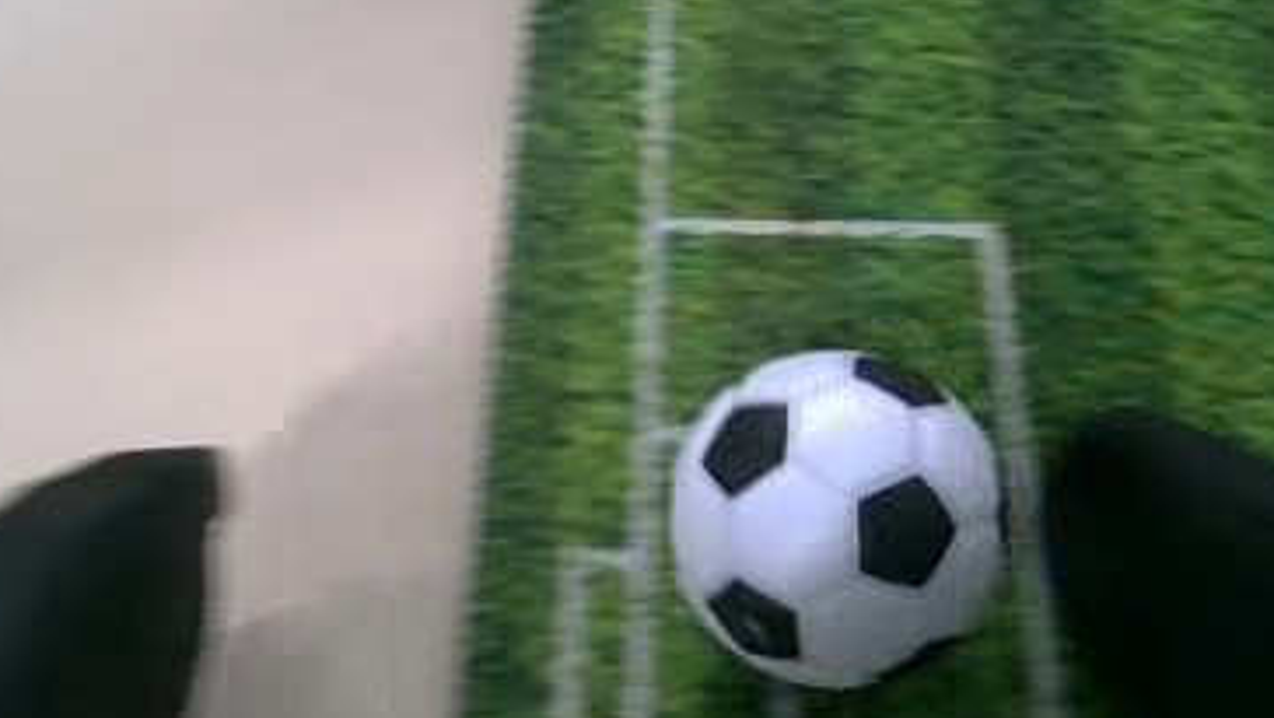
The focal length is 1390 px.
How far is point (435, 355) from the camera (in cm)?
11.2
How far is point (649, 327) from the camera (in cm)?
11.0
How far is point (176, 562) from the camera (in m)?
0.09
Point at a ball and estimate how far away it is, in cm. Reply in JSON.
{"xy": [834, 530], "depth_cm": 8.2}
